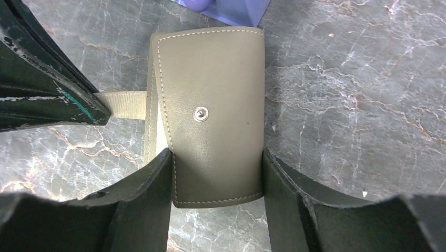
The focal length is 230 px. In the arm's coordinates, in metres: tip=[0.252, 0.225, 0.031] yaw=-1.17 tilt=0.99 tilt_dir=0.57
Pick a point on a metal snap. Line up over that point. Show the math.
Metal snap: at (200, 113)
Where the gripper would land: (219, 152)
Offset right in the picture ≈ -0.005 m
Offset up in the picture ≈ 0.023 m
Picture right, in the arm's axes = (cos(yaw), sin(yaw)) = (cos(-1.17), sin(-1.17)) = (0.390, -0.921)
Picture up, in the arm's axes = (-sin(yaw), cos(yaw)) = (0.921, 0.390)
Move = offset right × picture right + offset up × picture up = -0.005 × (0.390, -0.921) + 0.023 × (0.921, 0.390) = (0.019, 0.014) m
New position = tip + move = (0.252, 0.225) + (0.019, 0.014) = (0.271, 0.239) m
Distance to move = √(0.019² + 0.014²) = 0.024 m
Already lined up (within 0.02 m)? 0.024 ≥ 0.02, so no
